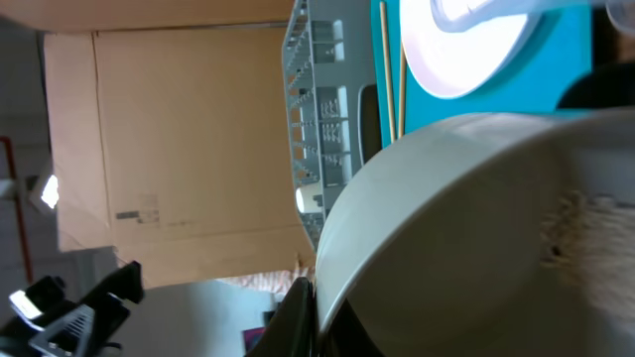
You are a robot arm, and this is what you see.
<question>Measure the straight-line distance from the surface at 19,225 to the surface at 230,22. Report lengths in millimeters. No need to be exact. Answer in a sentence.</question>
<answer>The real-world distance between the surface at 19,225 and the surface at 230,22 is approximately 2715 mm.</answer>
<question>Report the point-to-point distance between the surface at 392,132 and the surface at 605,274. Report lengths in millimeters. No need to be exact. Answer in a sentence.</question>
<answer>The segment joining the surface at 392,132 and the surface at 605,274 has a length of 352 mm.</answer>
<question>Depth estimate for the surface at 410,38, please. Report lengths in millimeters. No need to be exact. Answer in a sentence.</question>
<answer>Relative to the camera, the surface at 410,38 sits at a depth of 342 mm.</answer>
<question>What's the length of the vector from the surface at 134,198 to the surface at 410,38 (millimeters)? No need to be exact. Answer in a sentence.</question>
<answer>The straight-line distance between the surface at 134,198 and the surface at 410,38 is 961 mm.</answer>
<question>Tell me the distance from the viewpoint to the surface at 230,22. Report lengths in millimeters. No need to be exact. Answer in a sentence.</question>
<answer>Measured from the camera, the surface at 230,22 is 983 mm away.</answer>
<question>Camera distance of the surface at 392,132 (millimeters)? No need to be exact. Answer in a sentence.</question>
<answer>The estimated depth of the surface at 392,132 from the camera is 451 mm.</answer>
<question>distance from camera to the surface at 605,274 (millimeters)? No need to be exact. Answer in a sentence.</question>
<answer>The z-distance from the camera to the surface at 605,274 is 113 mm.</answer>
